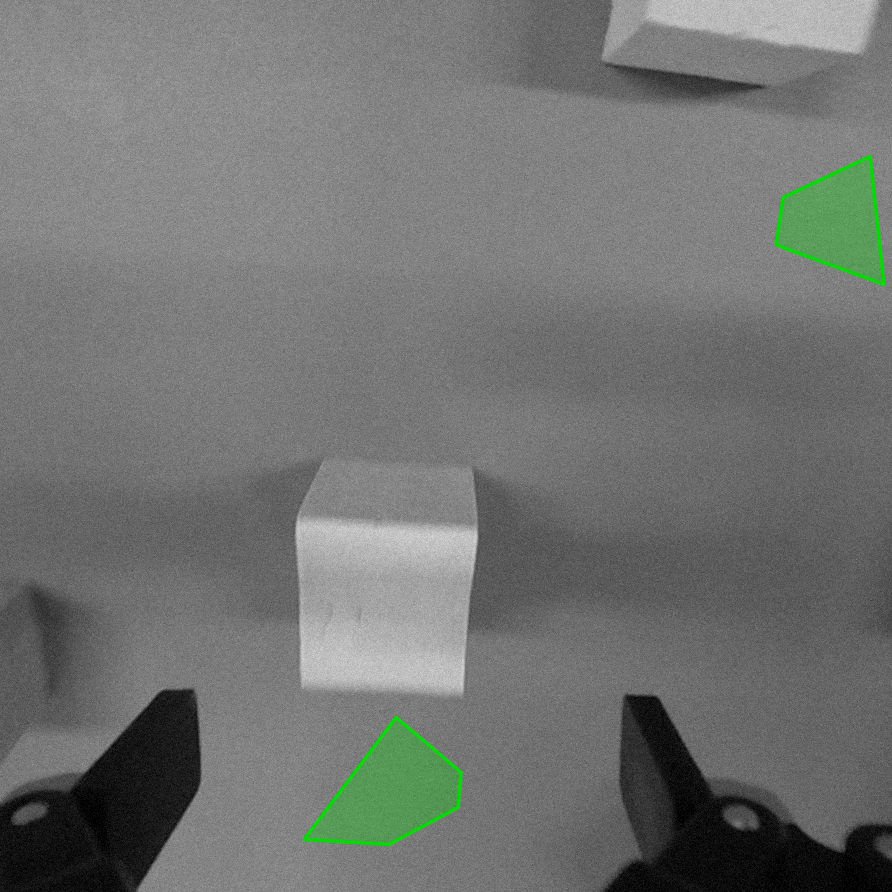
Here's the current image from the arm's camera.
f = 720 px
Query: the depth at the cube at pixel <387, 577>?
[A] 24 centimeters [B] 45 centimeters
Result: A
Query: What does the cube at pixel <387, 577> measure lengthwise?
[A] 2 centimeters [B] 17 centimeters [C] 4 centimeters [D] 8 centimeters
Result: D
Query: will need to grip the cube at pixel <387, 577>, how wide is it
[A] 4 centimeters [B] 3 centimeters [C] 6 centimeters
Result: C
